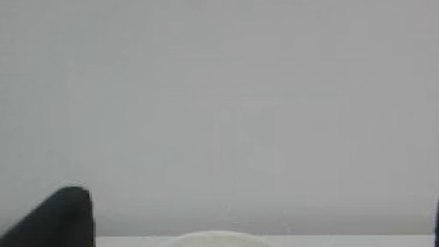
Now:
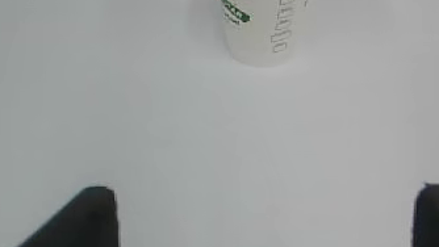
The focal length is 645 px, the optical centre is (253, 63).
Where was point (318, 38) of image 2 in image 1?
out of view
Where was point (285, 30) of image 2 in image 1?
out of view
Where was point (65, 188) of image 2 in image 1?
out of view
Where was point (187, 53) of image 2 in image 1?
out of view
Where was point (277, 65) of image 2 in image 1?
out of view
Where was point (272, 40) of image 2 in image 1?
out of view
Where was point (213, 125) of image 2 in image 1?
out of view
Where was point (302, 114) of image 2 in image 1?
out of view
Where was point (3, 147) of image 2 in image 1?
out of view
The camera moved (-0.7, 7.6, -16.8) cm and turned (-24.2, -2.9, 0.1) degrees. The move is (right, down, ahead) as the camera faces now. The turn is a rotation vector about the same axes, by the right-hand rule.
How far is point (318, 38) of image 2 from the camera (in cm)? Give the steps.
Match in image 1: out of view, so can't triangulate
Estimated depth ≈ 53.9 cm
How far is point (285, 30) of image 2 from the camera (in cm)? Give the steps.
Match in image 1: out of view, so can't triangulate
Estimated depth ≈ 48.8 cm
